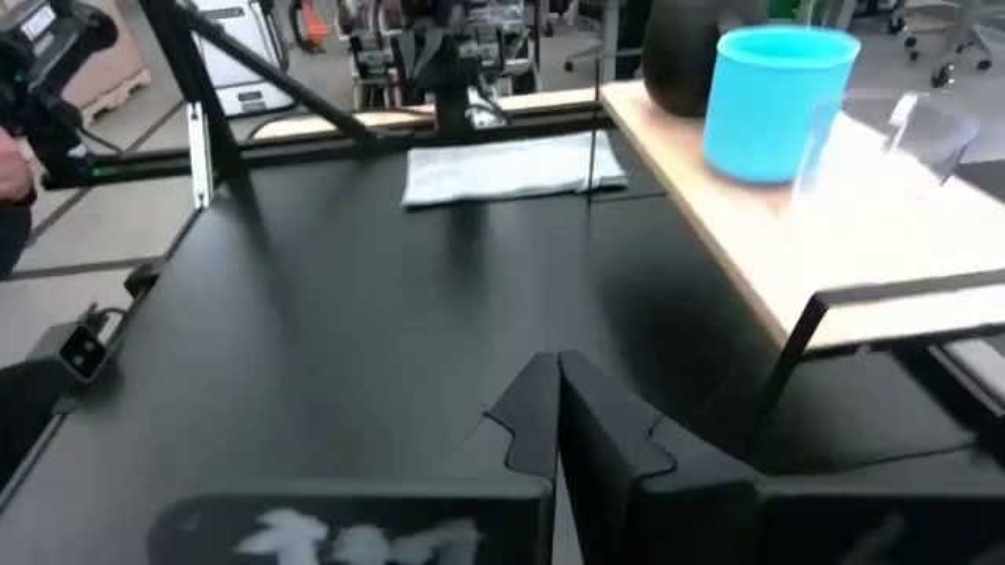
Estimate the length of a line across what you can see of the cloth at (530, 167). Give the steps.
Physical size: about 29.7 cm
Edges: (408, 180), (615, 159)
Apparent size = sqrt((615 - 408)^2 + (180 - 159)^2) = 208 px
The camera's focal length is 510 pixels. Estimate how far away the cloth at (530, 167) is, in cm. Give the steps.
Distance = focal length * physical size / apparent size = 510 * 29.7 / 208 = 72.8 cm
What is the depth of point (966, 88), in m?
3.018
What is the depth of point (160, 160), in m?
0.807
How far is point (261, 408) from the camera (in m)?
0.436
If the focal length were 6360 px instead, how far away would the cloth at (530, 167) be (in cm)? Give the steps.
Distance = focal length * physical size / apparent size = 6360 * 29.7 / 208 = 908.1 cm
